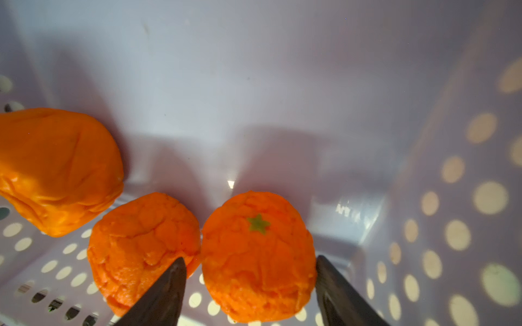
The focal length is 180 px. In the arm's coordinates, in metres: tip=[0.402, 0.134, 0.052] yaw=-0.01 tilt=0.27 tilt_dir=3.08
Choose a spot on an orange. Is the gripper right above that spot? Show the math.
Orange: at (258, 253)
Going straight down, the gripper lands at: (253, 266)
Error right in the picture ≈ 0.004 m
Error up in the picture ≈ 0.022 m
Picture right, in the arm's axes = (cos(yaw), sin(yaw)) = (cos(-0.01), sin(-0.01)) = (1.000, -0.010)
Picture up, in the arm's axes = (-sin(yaw), cos(yaw)) = (0.010, 1.000)
Move = error right * picture right + error up * picture up = 0.004 * (1.000, -0.010) + 0.022 * (0.010, 1.000) = (0.004, 0.022) m
Target = tip + move = (0.402, 0.134) + (0.004, 0.022) = (0.406, 0.156) m
Distance to move = sqrt(0.004^2 + 0.022^2) = 0.022 m
Lined up (within 0.02 m)? 0.022 >= 0.02, so no
